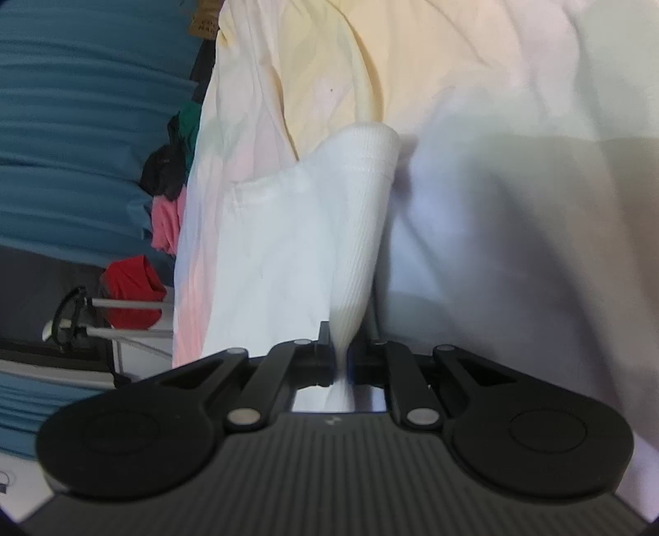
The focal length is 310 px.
1. In three-dimensional space, how far apart are pixel 587,199 and pixel 115,107 in m? Tell me briefly.
Straight line: 1.910 m.
2. Need depth of the sheet at 515,165 from the camera. Measure in m. Tell me briefly.
About 0.107 m from the camera.
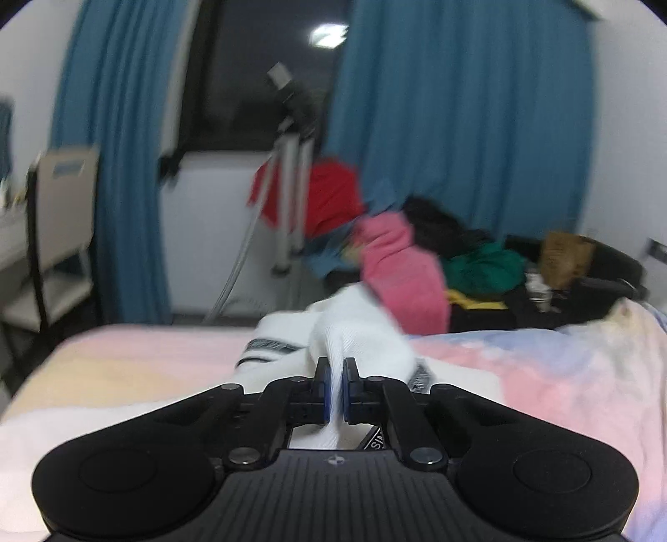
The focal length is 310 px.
3. In three-dimensional space, how far apart are pixel 155,99 and pixel 581,229 in m? Tell me briefly.
Straight line: 2.759 m.
4. Need depth of pixel 155,99 from the camera. Measure in m. Tell me briefly.
About 1.208 m from the camera.
